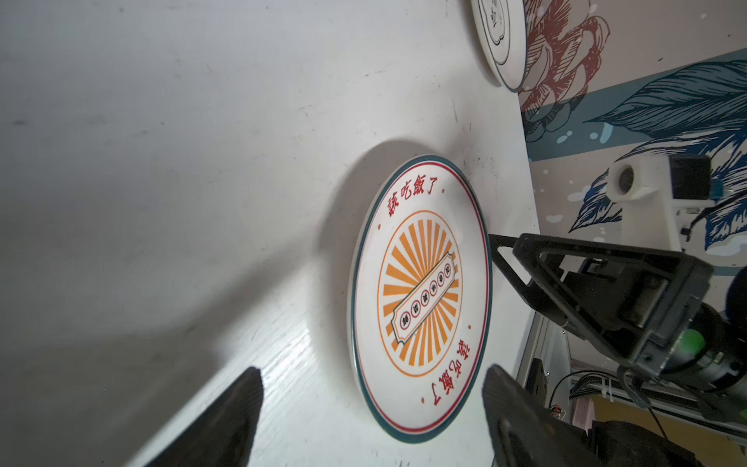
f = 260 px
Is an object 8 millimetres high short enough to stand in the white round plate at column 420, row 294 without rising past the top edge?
Yes
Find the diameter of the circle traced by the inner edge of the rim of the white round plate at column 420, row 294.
165 millimetres
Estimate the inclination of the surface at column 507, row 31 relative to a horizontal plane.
8 deg
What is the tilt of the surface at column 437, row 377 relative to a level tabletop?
18 deg
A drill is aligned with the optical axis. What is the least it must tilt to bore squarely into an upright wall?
44 deg
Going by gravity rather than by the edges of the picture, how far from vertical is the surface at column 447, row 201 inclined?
71 deg
